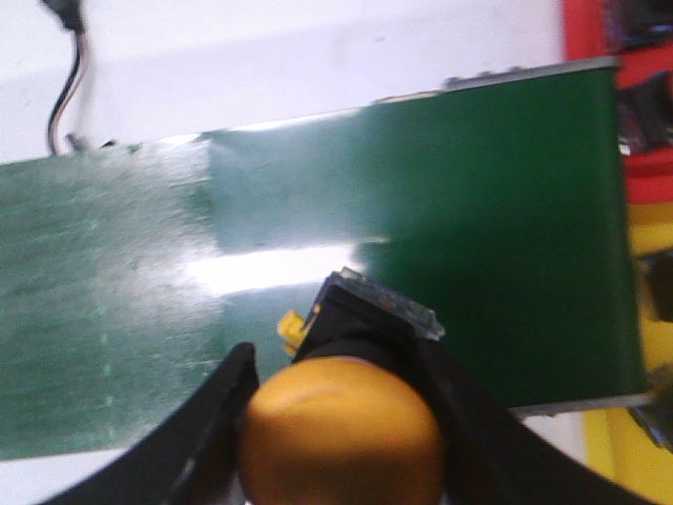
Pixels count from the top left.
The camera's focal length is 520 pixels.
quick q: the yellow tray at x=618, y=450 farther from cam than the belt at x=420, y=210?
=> Yes
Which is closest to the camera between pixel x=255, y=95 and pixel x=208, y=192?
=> Pixel x=208, y=192
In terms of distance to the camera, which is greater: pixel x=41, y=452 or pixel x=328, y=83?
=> Pixel x=328, y=83
